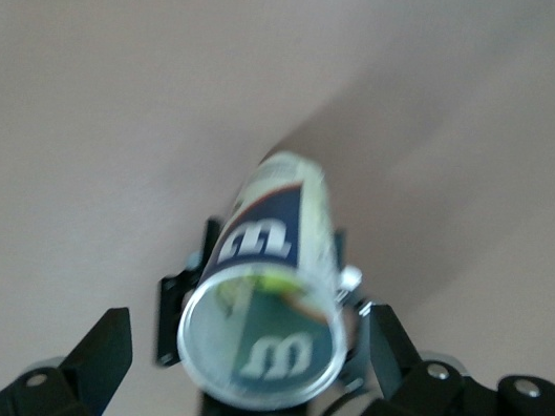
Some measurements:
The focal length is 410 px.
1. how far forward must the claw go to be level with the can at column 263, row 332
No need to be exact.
Around 3 cm.
